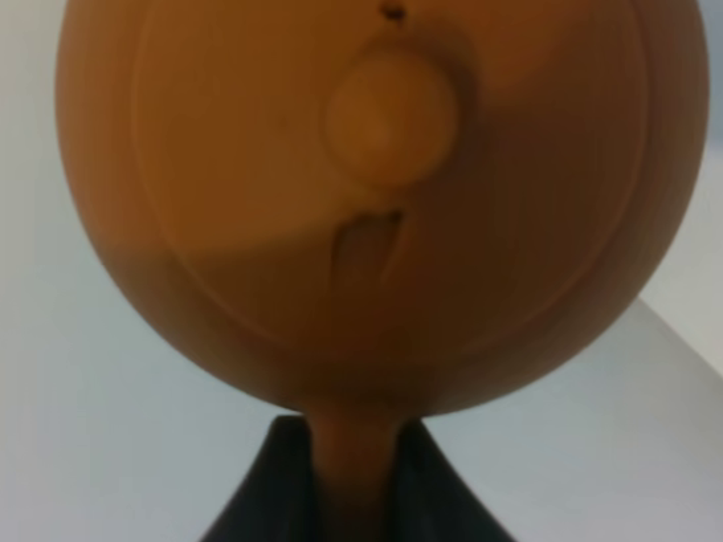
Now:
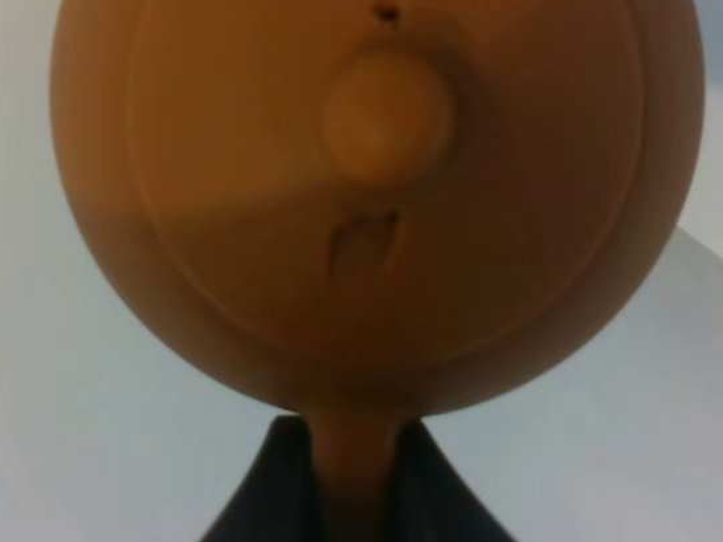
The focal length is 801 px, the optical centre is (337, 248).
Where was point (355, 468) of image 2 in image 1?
moved
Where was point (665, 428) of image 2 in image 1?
[572, 453]
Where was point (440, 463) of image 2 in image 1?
on the gripper
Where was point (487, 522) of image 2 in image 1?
on the gripper
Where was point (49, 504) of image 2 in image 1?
out of view
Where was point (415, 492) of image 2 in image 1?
on the gripper
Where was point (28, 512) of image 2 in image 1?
out of view
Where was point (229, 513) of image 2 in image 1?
on the gripper
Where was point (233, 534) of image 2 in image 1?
on the gripper
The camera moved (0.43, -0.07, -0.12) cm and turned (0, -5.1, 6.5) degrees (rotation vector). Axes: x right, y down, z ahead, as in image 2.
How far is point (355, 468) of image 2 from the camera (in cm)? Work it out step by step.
In image 1: it moved, so can't triangulate
Estimated depth ≈ 10.2 cm
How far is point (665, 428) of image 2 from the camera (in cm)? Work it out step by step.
In image 1: (572, 453)
Lens distortion: small
Without the rotation = (572, 453) rotated by (0, 5.1, -6.5) degrees = (674, 427)
Disparity in x = 674 - 665 = 9 px, too small to triangulate
Estimated depth ≈ 34.3 cm
